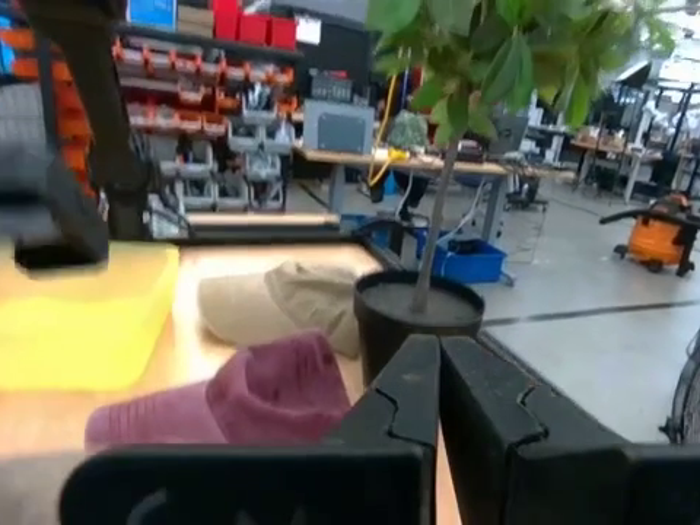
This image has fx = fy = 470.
Of the surface at (210, 153) and the surface at (624, 318), the shallower in depth is the surface at (210, 153).
In this image, the depth of the surface at (578, 419) is roughly 0.06 m.
From where the picture was taken, the surface at (697, 146) is about 4.80 m away.
Along the camera's viewing axis, the surface at (538, 341) is 2.58 m out.
The surface at (675, 304) has a depth from the camera of 3.25 m.
